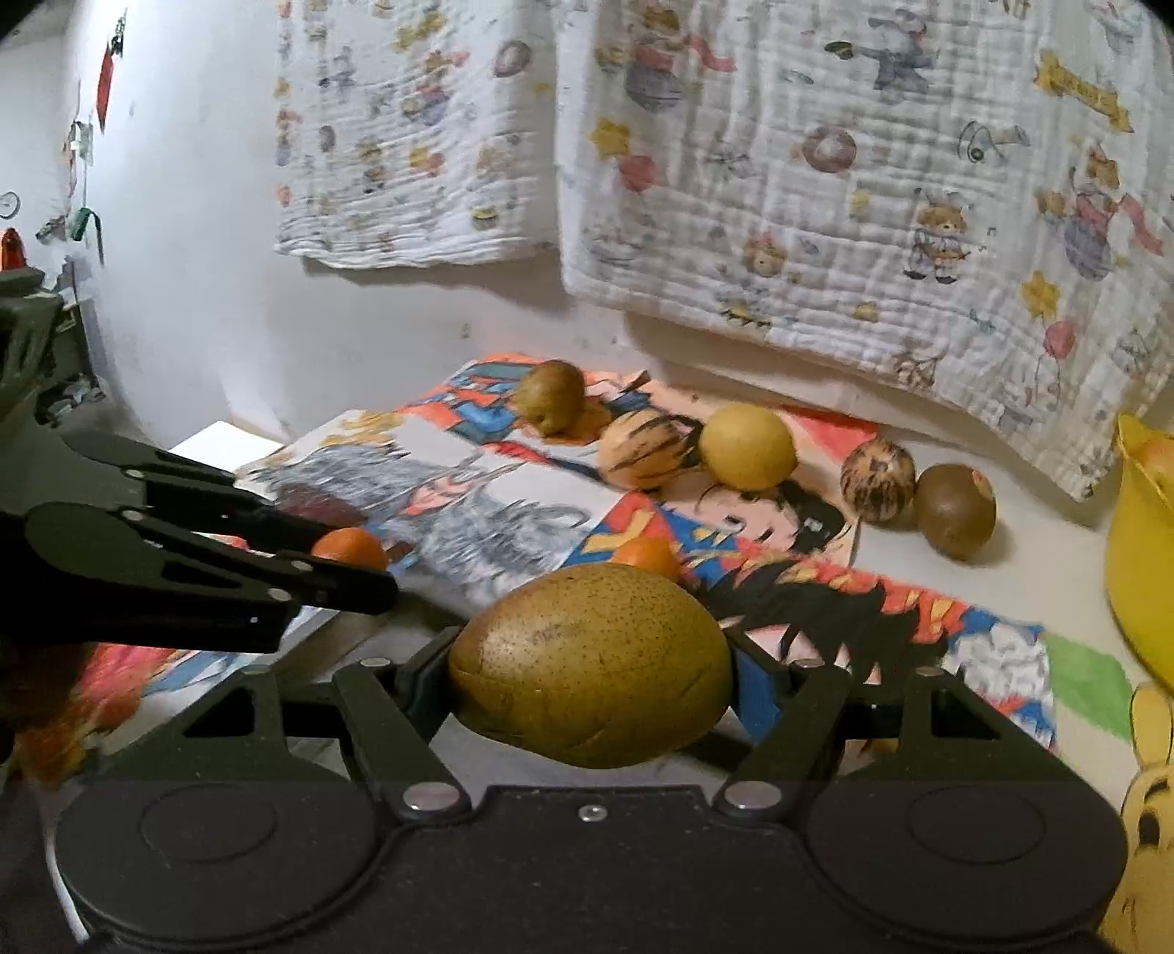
Operator: A list sorted from nearest to farthest from the camera puts the large greenish-brown fruit near <596, 664> before the striped round fruit near <642, 445>. Is that order wrong or correct?
Robot: correct
Operator: First claim: the striped round fruit near <642, 445> is nearer the camera than the large greenish-brown fruit near <596, 664>. Second claim: the large greenish-brown fruit near <596, 664> is nearer the camera than the striped round fruit near <642, 445>. Which is false, the first claim or the second claim?
Robot: the first claim
